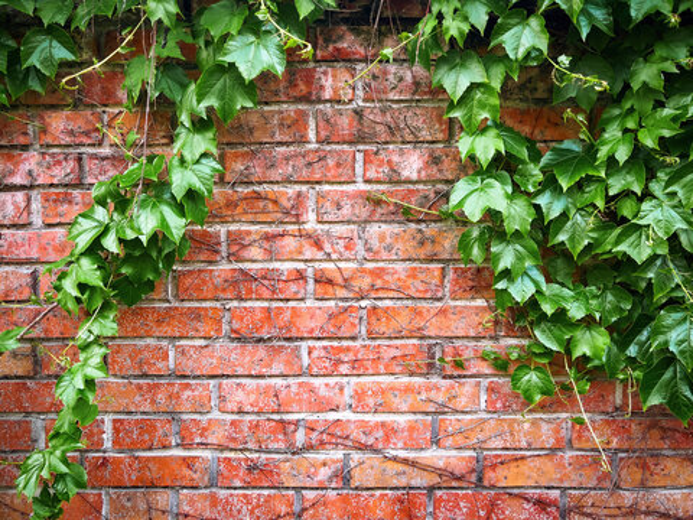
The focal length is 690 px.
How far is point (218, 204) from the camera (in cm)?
116.7
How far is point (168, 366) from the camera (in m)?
1.180
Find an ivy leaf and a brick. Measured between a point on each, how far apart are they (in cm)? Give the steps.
Ivy leaf: at (254, 52), depth ≈ 106.3 cm
Brick: at (381, 124), depth ≈ 116.2 cm
Gap across the image ≈ 22.0 cm
Depth gap = 116.2 − 106.3 = 9.9 cm
Total distance = √(gap across the image² + depth gap²) = √(22.0² + 9.9²) = 24.1 cm
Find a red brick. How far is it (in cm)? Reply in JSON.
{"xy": [552, 403], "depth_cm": 118.6}
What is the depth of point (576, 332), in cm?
114.6
